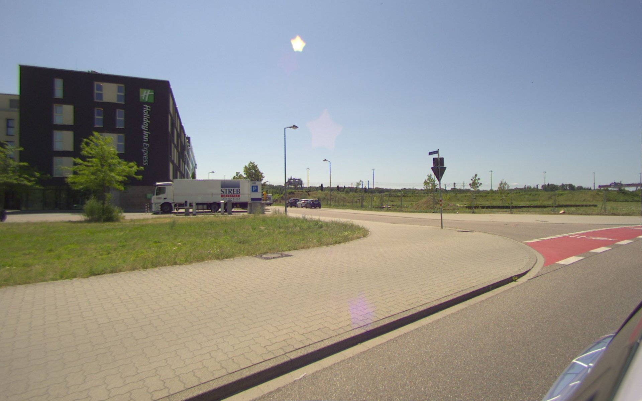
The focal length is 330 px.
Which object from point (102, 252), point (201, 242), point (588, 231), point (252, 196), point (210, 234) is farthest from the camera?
point (252, 196)

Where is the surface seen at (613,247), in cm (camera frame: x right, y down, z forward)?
(915, 150, 1023)

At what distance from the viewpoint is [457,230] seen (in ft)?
48.9

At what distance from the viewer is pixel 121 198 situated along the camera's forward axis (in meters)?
41.1

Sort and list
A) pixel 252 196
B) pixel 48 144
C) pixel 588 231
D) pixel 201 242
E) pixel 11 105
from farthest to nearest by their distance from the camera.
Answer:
pixel 11 105
pixel 48 144
pixel 252 196
pixel 588 231
pixel 201 242

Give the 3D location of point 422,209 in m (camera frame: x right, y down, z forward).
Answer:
(10.86, 1.24, 33.94)

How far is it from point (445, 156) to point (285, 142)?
1435 cm

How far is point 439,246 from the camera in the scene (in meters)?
9.58

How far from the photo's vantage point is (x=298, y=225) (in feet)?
53.7

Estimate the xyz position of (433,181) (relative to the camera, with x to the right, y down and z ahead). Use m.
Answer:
(21.92, -2.82, 62.44)

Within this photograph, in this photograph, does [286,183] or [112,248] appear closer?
[112,248]

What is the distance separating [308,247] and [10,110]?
60.4 m

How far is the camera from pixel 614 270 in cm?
691

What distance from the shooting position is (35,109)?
126 ft

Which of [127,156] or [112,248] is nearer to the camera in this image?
[112,248]

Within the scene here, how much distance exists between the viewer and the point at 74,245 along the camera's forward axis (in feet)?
31.8

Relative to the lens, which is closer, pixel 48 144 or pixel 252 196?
pixel 252 196

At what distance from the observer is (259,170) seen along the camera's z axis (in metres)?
42.4

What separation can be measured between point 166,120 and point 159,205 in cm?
1615

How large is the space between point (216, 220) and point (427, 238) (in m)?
14.3

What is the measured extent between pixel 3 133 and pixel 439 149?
5702cm

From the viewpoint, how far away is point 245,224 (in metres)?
17.9

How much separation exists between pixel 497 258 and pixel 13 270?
1022 centimetres
